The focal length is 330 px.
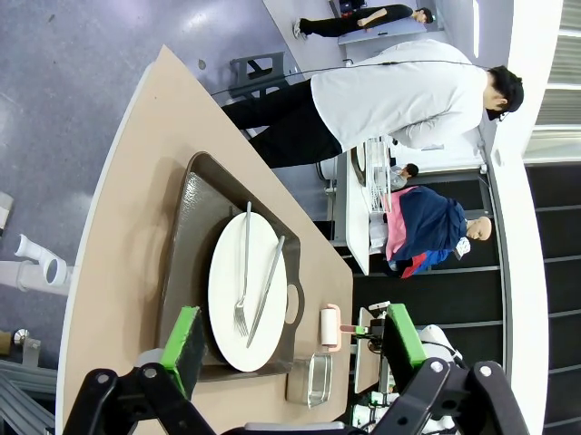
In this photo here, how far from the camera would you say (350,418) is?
6.408ft

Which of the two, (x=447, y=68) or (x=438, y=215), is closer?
(x=447, y=68)

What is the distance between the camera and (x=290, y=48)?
137.40 inches

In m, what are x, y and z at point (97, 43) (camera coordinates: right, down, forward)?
(-0.829, -0.771, 1.104)

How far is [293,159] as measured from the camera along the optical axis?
132.2cm

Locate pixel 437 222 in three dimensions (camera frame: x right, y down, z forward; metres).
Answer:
(1.056, 0.002, 2.206)

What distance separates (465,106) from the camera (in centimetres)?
107.0

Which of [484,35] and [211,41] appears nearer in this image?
[211,41]

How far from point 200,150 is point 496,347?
4775 millimetres

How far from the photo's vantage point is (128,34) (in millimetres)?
1268

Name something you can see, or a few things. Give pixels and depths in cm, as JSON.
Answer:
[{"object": "person", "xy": [390, 91], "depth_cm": 110.6}, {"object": "tray", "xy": [186, 235], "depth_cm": 40.6}]

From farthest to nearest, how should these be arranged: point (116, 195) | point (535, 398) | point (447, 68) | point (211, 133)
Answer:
point (535, 398)
point (447, 68)
point (211, 133)
point (116, 195)

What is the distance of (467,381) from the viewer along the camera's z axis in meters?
0.088

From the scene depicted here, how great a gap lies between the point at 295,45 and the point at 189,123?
12.577ft

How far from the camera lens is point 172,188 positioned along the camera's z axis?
390 millimetres

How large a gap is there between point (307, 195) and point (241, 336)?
3034 mm

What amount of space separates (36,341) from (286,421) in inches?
33.38

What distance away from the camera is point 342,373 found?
1.113 meters
